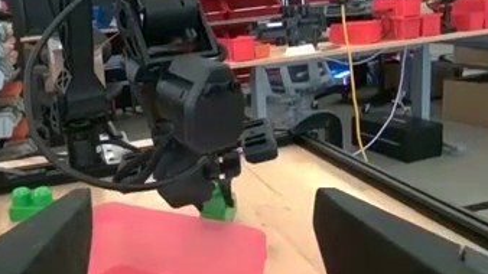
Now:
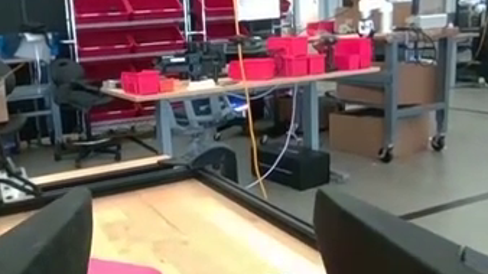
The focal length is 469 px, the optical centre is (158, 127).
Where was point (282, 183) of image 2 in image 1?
[386, 155]
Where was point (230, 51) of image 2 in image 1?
[331, 13]
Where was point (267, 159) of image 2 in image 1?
[370, 128]
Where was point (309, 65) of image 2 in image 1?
[422, 26]
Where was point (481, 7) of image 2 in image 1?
out of view
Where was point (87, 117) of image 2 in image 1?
hidden
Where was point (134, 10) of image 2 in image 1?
out of view
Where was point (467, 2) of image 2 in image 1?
out of view
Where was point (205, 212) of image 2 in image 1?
[308, 178]
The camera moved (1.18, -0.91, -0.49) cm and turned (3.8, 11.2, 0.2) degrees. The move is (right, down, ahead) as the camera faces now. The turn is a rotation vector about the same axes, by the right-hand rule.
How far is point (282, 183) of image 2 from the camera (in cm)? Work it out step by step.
In image 1: (386, 155)
Lens distortion: small
Without the rotation = (386, 155) rotated by (-3.8, -11.2, -0.2) degrees = (282, 183)
Disparity in x = 282 − 282 = 0 px, too small to triangulate
Estimated depth ≈ 329.5 cm
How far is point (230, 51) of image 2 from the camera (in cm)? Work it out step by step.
In image 1: (331, 13)
Lens distortion: small
Without the rotation = (331, 13) rotated by (-3.8, -11.2, -0.2) degrees = (231, 50)
Disparity in x = 231 − 230 = 1 px, too small to triangulate
Estimated depth ≈ 299.4 cm
